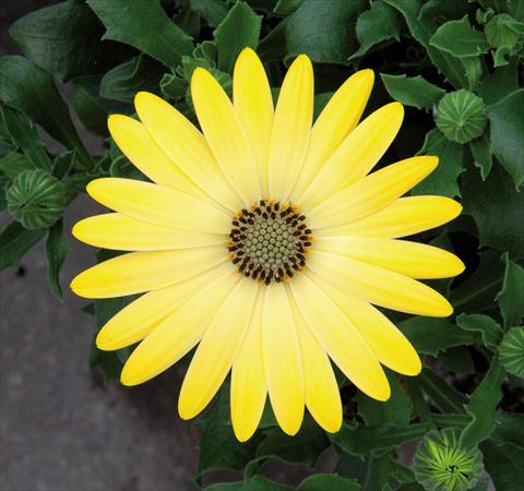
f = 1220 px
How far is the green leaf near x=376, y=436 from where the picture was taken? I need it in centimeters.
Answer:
22.9
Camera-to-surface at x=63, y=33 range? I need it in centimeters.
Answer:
24.8
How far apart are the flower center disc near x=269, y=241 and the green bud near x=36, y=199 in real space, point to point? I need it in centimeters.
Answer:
4.1
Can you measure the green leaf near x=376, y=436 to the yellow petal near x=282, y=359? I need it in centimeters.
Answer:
3.8
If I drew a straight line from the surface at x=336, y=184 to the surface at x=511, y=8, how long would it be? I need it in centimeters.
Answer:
5.0
